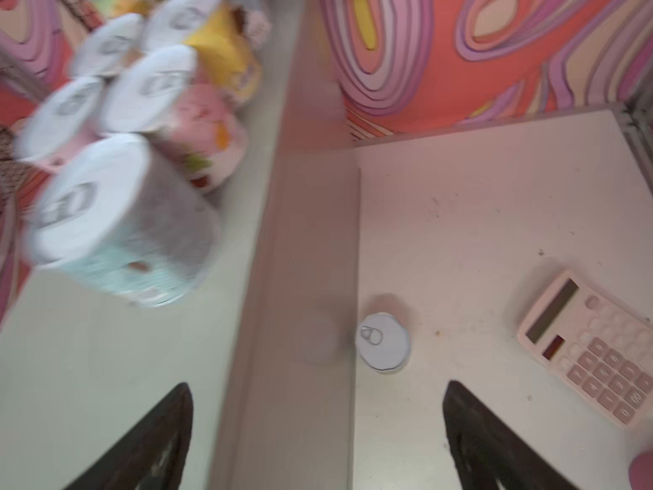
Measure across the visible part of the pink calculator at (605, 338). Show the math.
True span ≈ 12.0 cm
Edge pixels: (569, 386), (627, 310)
Apparent span = √((627 - 569)² + (386 - 310)²) = 96 px
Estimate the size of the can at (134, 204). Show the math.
True span ≈ 7.2 cm
Edge pixels: (102, 290), (154, 152)
Apparent span = √((154 - 102)² + (290 - 152)²) = 147 px
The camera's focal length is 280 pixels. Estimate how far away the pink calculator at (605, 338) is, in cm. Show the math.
Depth = focal length × true span / apparent span = 280 × 12.0 / 96 = 35.0 cm
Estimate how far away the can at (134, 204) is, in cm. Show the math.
Depth = focal length × true span / apparent span = 280 × 7.2 / 147 = 13.7 cm
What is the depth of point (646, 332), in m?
0.347
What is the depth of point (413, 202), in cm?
54.5
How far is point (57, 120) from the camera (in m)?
0.201
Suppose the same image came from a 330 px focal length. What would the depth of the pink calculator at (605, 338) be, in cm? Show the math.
Depth = focal length × true span / apparent span = 330 × 12.0 / 96 = 41.2 cm
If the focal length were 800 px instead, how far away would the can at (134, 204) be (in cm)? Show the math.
Depth = focal length × true span / apparent span = 800 × 7.2 / 147 = 39.2 cm
